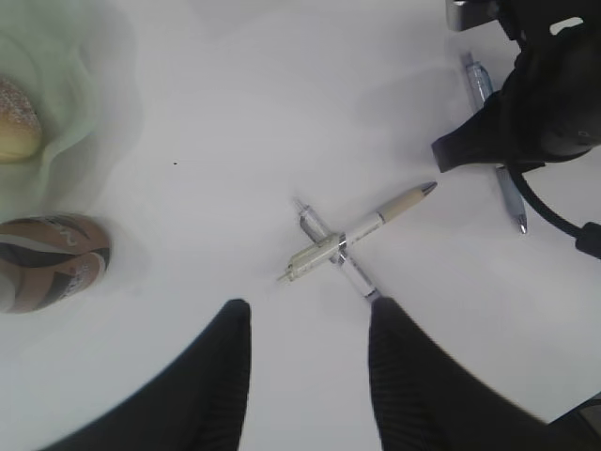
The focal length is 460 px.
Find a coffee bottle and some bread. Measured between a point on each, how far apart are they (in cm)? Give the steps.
Coffee bottle: pixel (53, 256), depth ≈ 27.1 cm
Bread: pixel (20, 124), depth ≈ 31.1 cm
Offset in the image plane ≈ 9.4 cm
Depth offset = 31.1 - 27.1 = 4.0 cm
Straight-line distance = √(offset in the image plane² + depth offset²) = √(9.4² + 4.0²) = 10.2 cm
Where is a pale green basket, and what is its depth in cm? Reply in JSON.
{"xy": [42, 32], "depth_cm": 34.3}
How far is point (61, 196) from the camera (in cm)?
35.5
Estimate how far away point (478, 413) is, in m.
0.070
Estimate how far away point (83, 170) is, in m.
0.355
